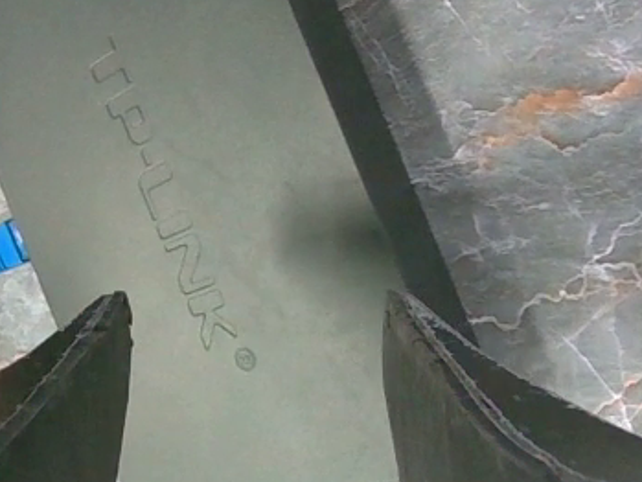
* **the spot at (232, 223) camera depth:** 18.1cm
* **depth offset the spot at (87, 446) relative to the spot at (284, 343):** -7.3cm
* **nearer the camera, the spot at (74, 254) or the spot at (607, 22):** the spot at (607, 22)
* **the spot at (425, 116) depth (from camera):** 18.2cm
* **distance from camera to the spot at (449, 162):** 18.1cm
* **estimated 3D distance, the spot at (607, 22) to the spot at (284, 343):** 9.6cm
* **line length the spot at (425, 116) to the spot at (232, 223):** 5.0cm
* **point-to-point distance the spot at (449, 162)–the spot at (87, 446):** 10.6cm
